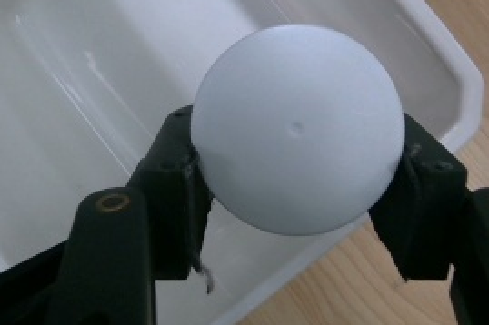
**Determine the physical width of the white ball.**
44 mm

